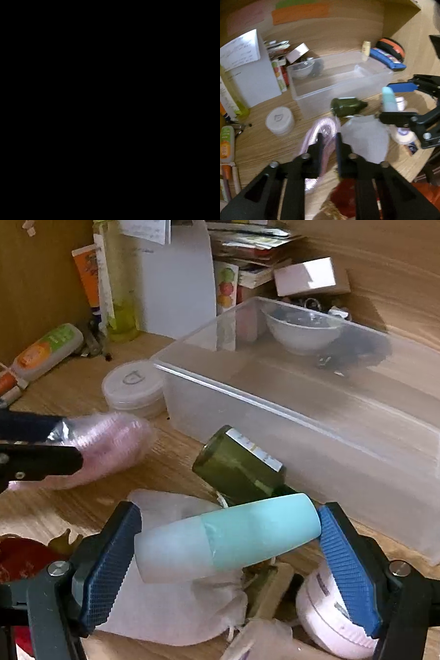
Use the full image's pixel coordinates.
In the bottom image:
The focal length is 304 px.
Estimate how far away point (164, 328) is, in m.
0.389
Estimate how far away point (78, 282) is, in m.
0.379
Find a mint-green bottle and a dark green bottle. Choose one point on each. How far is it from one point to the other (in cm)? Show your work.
Mint-green bottle: at (257, 532), depth ~ 10.4 cm
Dark green bottle: at (237, 469), depth ~ 18.8 cm
Offset in the image plane ~ 1.4 cm
Depth offset = 18.8 - 10.4 = 8.4 cm
Distance = sqrt(offset in the image plane**2 + depth offset**2) = sqrt(1.4**2 + 8.4**2) = 8.5 cm
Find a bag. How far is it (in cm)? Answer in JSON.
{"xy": [114, 439], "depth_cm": 18.1}
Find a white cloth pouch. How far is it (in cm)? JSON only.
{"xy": [173, 606], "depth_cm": 13.3}
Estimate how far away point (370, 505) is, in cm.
18.0
